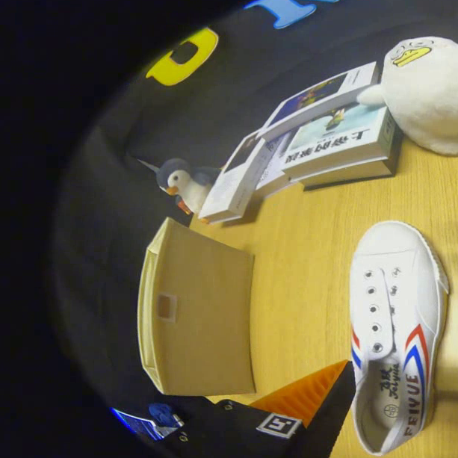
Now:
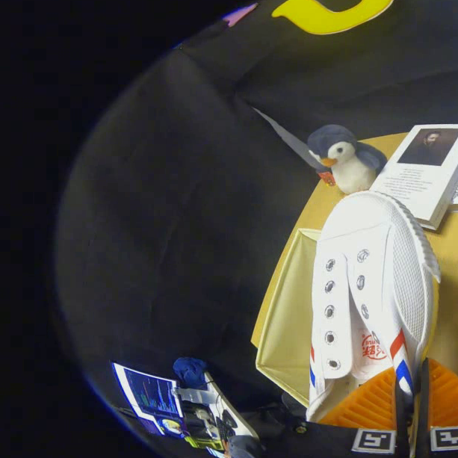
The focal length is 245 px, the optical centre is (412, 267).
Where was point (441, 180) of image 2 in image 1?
[243, 173]
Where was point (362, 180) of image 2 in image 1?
[201, 198]
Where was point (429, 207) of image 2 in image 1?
[229, 199]
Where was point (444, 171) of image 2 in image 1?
[247, 165]
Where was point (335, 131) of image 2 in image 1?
[172, 163]
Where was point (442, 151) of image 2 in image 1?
[250, 149]
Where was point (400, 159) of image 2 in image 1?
[226, 169]
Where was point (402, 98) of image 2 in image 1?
[239, 118]
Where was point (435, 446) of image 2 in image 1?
on the gripper
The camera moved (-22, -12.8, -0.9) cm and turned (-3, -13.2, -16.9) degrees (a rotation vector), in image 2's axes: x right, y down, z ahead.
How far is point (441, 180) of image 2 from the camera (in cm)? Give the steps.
In image 1: (243, 173)
Lens distortion: too large to triangulate
Depth ≈ 41.8 cm
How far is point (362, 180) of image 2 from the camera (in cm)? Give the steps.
In image 1: (201, 198)
Lens distortion: too large to triangulate
Depth ≈ 52.1 cm
